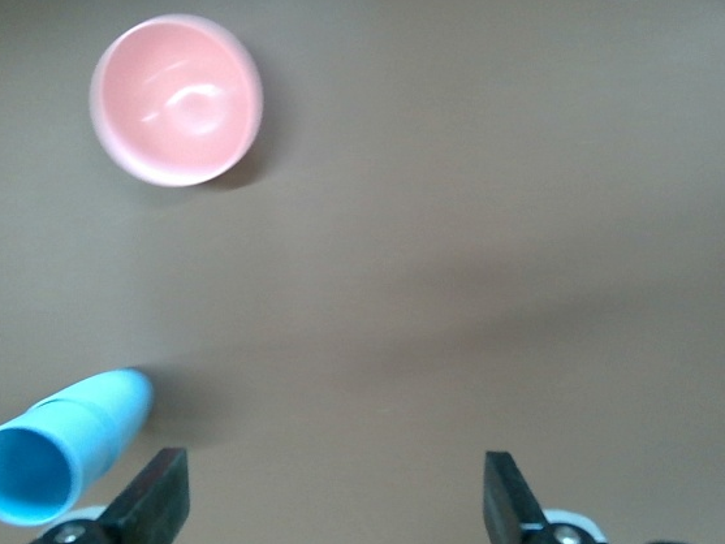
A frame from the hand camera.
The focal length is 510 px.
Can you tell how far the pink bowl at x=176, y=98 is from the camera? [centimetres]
46.6 centimetres
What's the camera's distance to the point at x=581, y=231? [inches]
19.3 inches
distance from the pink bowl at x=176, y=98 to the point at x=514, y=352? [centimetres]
40.6 centimetres
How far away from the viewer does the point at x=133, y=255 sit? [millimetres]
490 millimetres
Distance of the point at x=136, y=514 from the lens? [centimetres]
11.7 centimetres
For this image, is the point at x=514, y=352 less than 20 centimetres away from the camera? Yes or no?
no
